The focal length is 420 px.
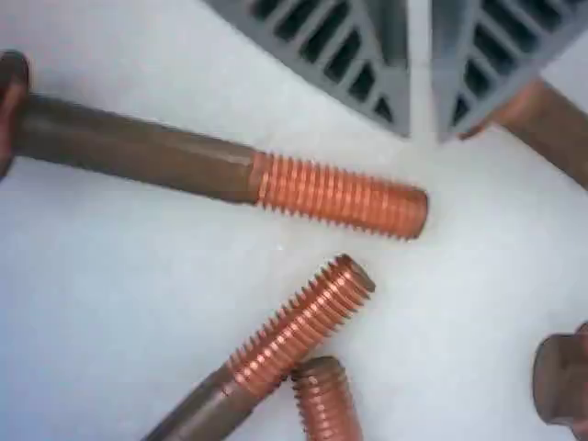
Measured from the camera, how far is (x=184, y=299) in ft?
0.506

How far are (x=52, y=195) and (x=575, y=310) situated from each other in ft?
0.654

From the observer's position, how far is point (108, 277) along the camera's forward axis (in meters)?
0.155

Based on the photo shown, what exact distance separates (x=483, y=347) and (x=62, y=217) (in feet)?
0.536

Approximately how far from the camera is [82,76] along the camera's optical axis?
16.7cm

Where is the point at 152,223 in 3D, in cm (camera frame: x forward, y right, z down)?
(15.8, -5.0, 0.3)

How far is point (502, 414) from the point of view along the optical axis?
0.493 ft

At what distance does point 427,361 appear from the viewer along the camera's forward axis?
15.2 cm

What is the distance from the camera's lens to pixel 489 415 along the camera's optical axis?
150mm

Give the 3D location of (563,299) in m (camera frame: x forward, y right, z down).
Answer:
(0.153, 0.102, 0.031)

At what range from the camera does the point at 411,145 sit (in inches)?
6.37

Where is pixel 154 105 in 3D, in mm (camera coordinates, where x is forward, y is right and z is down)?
(165, -51, -43)

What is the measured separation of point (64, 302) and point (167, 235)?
0.044 meters

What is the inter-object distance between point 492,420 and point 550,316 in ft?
0.141

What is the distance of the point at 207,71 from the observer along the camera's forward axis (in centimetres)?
16.6

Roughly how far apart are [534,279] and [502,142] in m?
0.052

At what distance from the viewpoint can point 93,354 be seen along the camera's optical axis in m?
0.152

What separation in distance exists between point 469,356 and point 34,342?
0.158m
